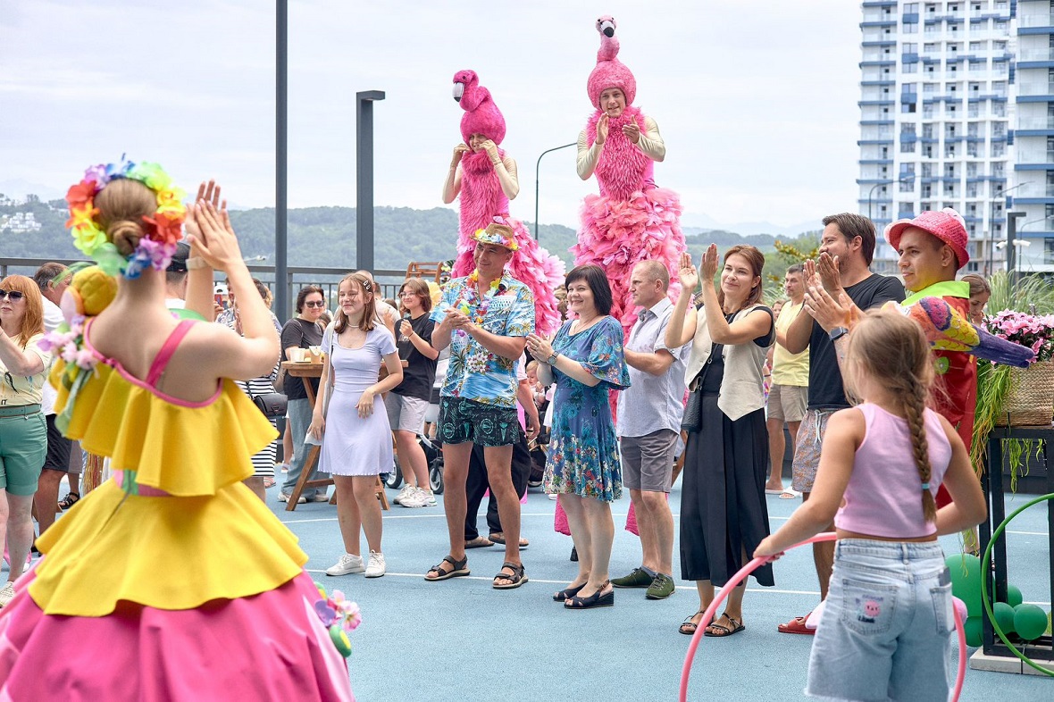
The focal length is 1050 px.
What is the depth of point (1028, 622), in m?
4.410
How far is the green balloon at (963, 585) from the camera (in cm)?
454.3
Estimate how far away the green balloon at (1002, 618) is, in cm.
444.5
